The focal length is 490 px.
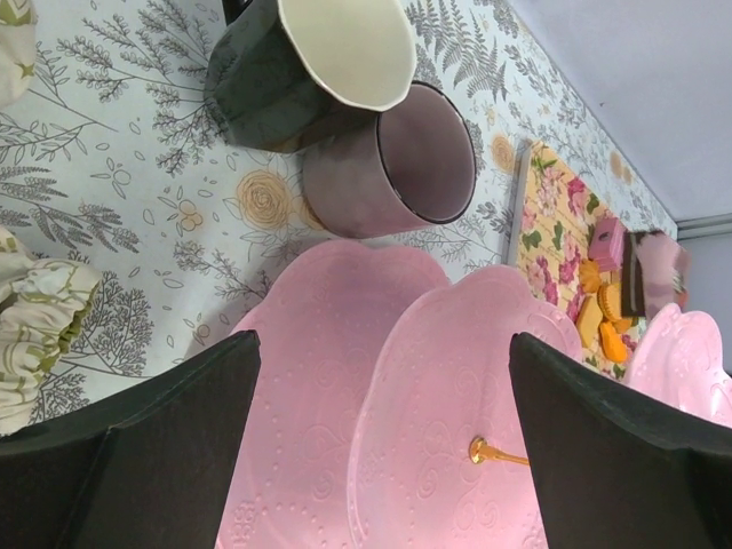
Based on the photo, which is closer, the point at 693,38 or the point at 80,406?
the point at 80,406

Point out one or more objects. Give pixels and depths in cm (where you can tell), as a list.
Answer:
- purple mug [386, 172]
- cake stand [443, 378]: 25.1 cm
- cream-lined mug [283, 80]: 23.0 cm

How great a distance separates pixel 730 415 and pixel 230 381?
23.4 cm

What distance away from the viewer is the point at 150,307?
0.270 metres

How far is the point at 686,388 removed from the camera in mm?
212

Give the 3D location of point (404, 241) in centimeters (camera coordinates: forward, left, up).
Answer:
(39.9, -3.2, 2.6)

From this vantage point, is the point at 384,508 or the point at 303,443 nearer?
the point at 384,508

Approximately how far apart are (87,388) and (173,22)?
0.212 metres

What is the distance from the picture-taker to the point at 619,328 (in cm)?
61.3

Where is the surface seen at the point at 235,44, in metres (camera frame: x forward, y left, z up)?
(0.247, 0.065, 0.114)

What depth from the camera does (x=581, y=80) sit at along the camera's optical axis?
63.6 cm

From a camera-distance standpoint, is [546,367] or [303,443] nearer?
[546,367]

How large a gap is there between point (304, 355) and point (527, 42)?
1.524 feet

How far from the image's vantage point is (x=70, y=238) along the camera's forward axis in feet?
0.820

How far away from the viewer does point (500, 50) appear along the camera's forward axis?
52.3 centimetres

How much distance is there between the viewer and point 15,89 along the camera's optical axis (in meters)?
0.213

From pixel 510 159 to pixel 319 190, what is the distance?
27.2cm

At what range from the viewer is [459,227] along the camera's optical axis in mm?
448
